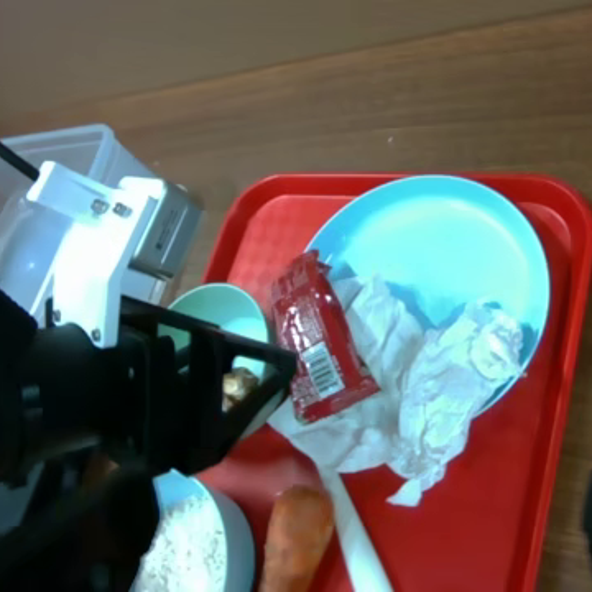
The red tray near (461, 543) would vanish from the frame earliest under a pan in which direction, left or right? -> left
After a top-bottom mirror of this image, would the pale blue plate near (431, 231) sit in the left or right half? -> right
